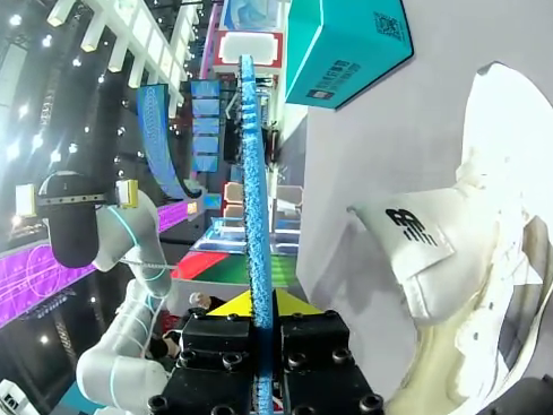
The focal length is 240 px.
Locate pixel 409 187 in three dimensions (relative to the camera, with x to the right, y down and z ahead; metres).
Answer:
(0.187, -0.028, 0.298)

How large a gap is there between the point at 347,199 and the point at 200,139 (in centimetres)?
736.8

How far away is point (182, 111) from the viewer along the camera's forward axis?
695.5 cm

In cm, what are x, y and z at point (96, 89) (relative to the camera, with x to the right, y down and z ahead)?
(-476.6, -314.8, 449.6)

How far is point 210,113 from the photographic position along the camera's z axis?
22.812 ft

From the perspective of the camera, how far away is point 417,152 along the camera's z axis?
0.28 metres

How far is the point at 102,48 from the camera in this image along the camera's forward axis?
4.10 meters

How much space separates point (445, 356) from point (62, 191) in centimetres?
39.6

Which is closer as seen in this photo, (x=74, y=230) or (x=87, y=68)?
(x=74, y=230)

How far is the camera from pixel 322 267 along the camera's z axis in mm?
671

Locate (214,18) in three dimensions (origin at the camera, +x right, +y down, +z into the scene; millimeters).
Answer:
(-2082, -6586, 6250)

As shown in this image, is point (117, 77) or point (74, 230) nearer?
point (74, 230)

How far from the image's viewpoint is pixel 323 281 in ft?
2.12

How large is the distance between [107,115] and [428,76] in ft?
24.33

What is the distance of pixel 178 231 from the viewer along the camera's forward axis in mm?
7472

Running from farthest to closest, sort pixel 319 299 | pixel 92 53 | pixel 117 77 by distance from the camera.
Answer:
pixel 117 77 → pixel 92 53 → pixel 319 299

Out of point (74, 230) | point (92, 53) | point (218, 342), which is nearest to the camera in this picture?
point (218, 342)

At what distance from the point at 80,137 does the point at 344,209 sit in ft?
21.65

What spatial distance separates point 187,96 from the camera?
6915 millimetres

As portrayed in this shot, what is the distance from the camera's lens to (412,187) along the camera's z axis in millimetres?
293

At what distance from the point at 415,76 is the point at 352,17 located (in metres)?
0.12

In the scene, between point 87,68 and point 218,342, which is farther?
point 87,68

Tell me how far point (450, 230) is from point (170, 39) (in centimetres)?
950.8
